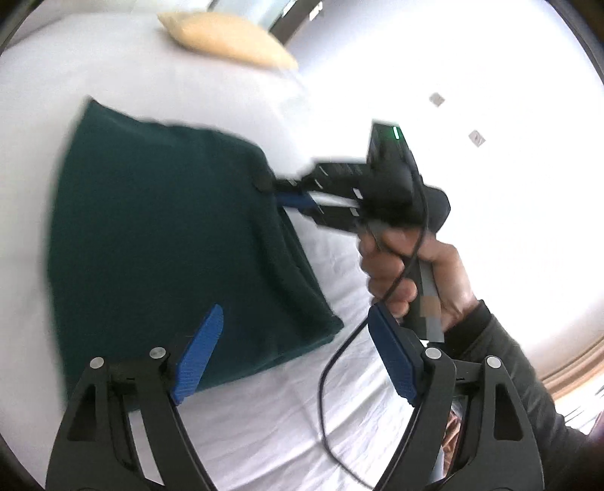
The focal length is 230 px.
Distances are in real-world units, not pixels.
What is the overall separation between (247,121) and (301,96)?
18.69 inches

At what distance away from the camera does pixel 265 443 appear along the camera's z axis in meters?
0.207

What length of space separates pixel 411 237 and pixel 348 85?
1989 millimetres

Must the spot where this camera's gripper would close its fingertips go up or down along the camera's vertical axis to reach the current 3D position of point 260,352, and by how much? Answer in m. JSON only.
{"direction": "down", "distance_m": 0.093}

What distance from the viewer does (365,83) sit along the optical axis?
59.99 inches

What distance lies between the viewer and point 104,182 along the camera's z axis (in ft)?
0.747

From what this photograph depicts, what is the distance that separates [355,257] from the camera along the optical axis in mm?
503

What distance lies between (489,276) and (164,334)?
6.004 ft

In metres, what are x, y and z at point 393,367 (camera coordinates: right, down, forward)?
(0.041, 0.052, 0.084)

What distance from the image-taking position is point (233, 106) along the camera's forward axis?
530 millimetres

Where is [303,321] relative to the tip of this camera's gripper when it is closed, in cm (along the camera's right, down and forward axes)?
(0.9, 7.1, 18.5)

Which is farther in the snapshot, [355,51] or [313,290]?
[355,51]

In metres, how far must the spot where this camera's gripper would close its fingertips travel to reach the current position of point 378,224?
0.156

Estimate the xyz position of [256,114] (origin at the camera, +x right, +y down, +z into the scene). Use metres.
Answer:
(-0.112, -0.365, 0.574)

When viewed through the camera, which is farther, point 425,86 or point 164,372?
point 425,86

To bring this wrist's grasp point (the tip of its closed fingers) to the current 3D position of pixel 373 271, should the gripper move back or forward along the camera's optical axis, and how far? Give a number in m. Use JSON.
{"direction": "forward", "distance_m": 0.110}

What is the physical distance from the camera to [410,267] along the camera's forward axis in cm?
21.3

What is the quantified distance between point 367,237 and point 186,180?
264 mm

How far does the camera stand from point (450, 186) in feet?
4.369

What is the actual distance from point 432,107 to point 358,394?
1.756 m

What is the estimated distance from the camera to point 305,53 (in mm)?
1790

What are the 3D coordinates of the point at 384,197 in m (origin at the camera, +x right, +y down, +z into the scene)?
(0.087, -0.048, 0.222)

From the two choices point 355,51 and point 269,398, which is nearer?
point 269,398

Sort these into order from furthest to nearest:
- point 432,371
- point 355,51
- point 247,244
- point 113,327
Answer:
point 355,51 → point 247,244 → point 113,327 → point 432,371

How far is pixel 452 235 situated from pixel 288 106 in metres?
1.377

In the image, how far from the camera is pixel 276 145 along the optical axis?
542mm

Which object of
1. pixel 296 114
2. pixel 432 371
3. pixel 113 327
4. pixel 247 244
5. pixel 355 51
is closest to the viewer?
pixel 432 371
